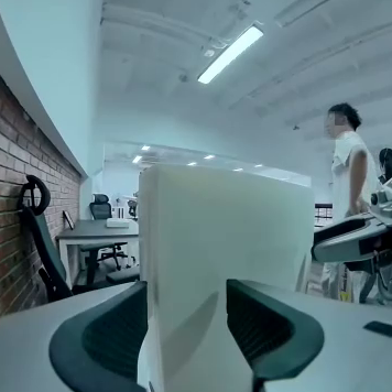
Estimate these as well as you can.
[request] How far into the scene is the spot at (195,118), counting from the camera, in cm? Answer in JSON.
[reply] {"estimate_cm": 333.5}
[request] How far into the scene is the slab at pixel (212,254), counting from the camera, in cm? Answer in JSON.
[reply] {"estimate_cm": 10.2}
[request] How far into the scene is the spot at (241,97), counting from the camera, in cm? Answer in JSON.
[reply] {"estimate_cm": 329.1}
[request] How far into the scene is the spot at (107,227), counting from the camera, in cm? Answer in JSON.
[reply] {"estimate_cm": 164.2}
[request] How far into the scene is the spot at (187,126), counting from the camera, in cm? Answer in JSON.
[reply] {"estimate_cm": 328.2}
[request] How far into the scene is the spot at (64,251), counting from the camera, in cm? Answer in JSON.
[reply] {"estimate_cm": 111.8}
